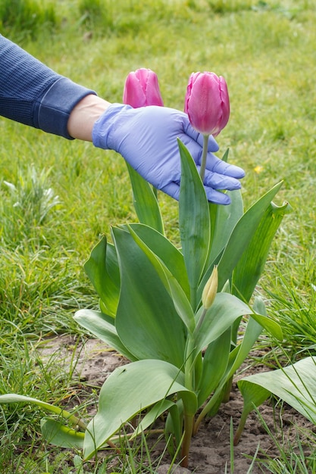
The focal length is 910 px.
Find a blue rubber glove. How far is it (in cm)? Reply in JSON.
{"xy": [162, 148], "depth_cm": 113.7}
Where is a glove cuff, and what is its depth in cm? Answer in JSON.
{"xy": [107, 126], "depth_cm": 119.8}
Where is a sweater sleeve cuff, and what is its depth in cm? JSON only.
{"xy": [59, 106], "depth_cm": 124.3}
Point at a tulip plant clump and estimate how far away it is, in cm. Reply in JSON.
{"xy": [178, 291], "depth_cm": 98.2}
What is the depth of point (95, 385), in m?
1.203
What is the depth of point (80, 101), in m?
1.251
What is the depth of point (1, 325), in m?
1.330
